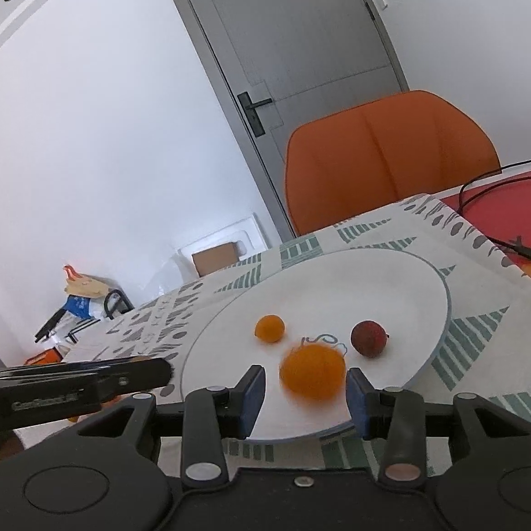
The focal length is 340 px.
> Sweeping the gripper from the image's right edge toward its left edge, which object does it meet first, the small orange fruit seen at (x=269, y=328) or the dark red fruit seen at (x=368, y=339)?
the dark red fruit
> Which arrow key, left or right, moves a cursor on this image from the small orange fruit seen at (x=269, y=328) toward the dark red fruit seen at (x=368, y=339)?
right
